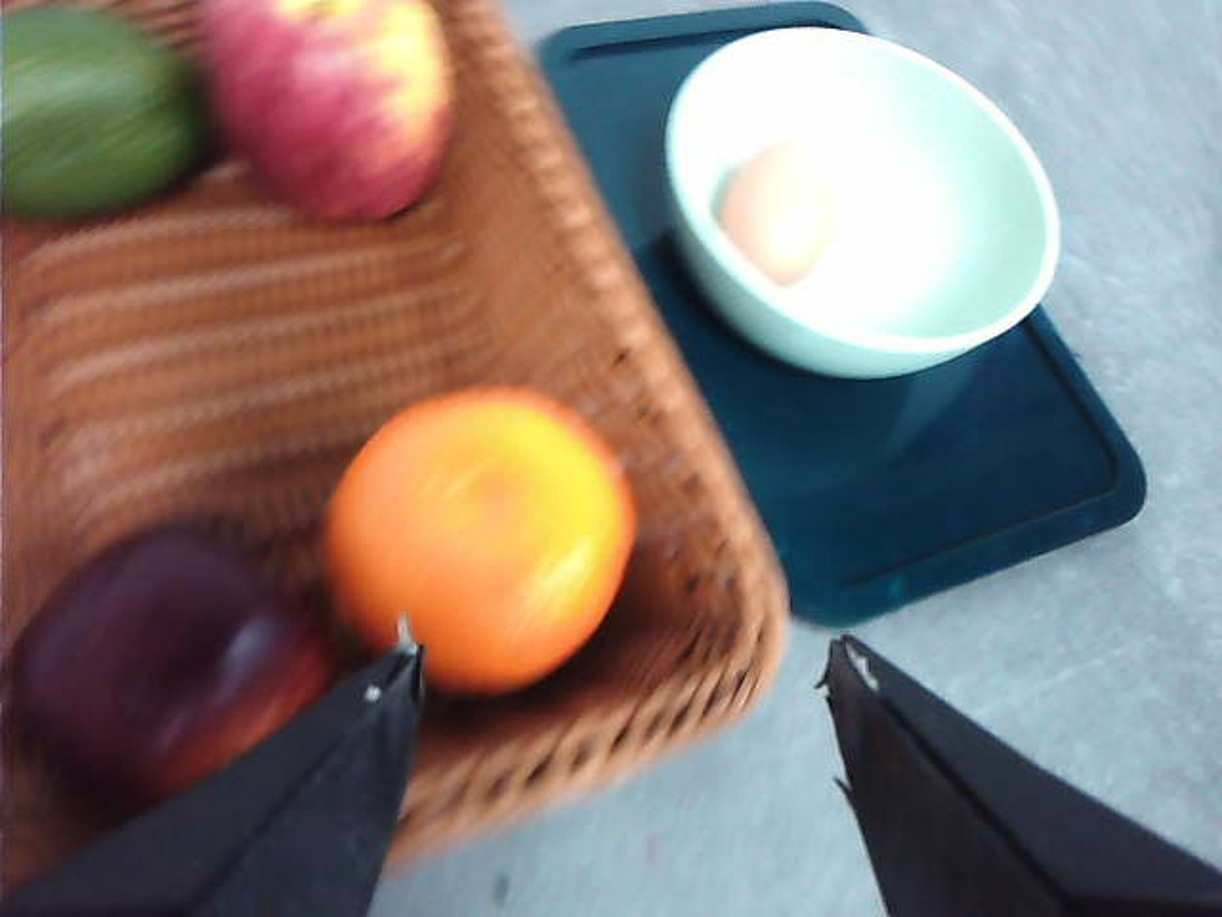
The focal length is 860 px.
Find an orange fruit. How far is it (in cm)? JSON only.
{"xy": [482, 520], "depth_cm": 20.3}
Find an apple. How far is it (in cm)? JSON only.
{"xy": [333, 94], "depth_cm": 24.5}
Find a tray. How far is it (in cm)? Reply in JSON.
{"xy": [898, 488], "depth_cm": 31.3}
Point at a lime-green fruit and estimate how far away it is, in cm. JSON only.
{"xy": [104, 106], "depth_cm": 24.8}
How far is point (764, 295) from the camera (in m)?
0.270
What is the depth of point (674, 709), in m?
0.194
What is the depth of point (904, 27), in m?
0.429
